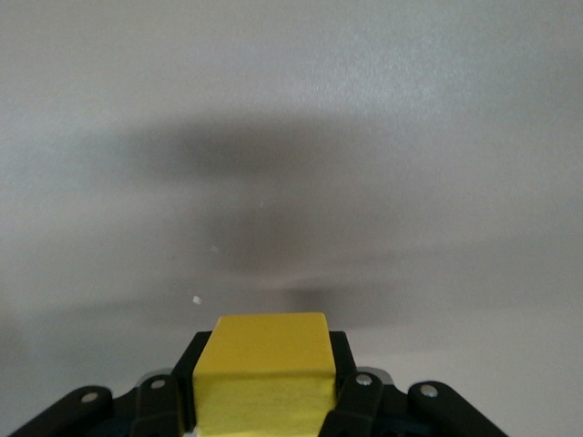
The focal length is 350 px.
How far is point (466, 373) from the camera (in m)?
0.211
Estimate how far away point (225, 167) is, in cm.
18.6
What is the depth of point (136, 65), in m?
0.174
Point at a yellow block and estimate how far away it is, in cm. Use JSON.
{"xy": [262, 371], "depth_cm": 12.2}
